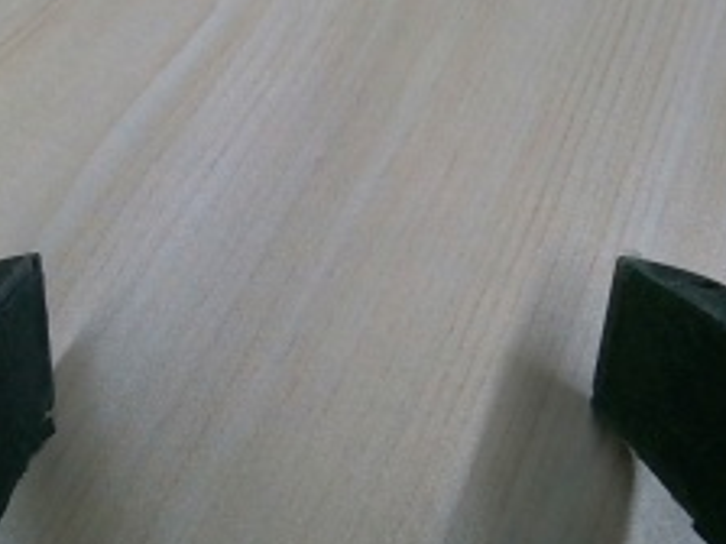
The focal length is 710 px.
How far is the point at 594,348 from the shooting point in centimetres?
11.3

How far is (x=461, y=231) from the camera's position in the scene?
0.119 meters

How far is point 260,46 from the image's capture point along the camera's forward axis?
0.435ft

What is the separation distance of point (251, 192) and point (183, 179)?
12 mm

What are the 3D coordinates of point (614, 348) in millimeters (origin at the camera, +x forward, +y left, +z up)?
(93, -31, -9)

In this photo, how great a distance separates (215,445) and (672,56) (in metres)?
0.113

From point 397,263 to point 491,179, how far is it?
0.024 m

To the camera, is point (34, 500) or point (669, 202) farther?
point (669, 202)

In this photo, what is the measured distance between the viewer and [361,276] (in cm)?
11.3

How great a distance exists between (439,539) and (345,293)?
0.124 ft

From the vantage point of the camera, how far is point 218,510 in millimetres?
95

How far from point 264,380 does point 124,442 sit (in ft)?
0.071

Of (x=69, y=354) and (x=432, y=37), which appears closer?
(x=69, y=354)

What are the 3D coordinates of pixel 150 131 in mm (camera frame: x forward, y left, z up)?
(121, 38, 25)

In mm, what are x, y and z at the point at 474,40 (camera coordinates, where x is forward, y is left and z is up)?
(140, -21, 45)

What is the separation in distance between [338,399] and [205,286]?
0.089 feet

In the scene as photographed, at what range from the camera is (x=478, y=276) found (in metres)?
0.116

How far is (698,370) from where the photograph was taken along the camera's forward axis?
0.080 m

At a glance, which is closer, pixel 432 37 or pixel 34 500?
pixel 34 500

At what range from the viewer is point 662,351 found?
85mm

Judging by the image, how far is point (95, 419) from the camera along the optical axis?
3.83 inches
